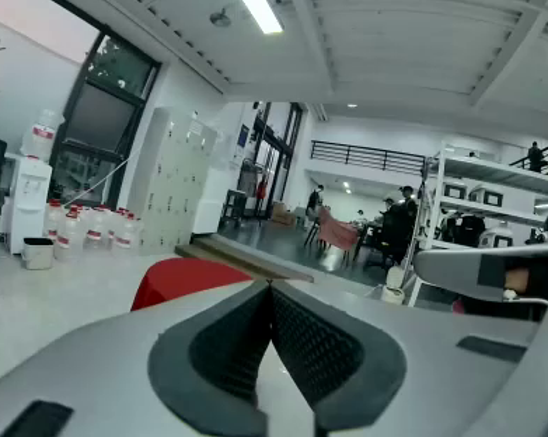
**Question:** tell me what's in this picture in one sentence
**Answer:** a dark gripper points into a big white room with lockers, a water dispenser with large bottles beside it, metal shelves, and some people in the background.

**Question:** I'm trying to figure out if the spot at pixel (136, 121) or the point @ (185, 282) is closer to the camera. Which?
**Answer:** the point @ (185, 282)

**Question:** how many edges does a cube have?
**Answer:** a cube has 12 edges.

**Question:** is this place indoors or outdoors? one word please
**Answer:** indoors

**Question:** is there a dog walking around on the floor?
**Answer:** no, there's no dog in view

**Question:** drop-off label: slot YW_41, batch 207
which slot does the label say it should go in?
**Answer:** slot YW_41

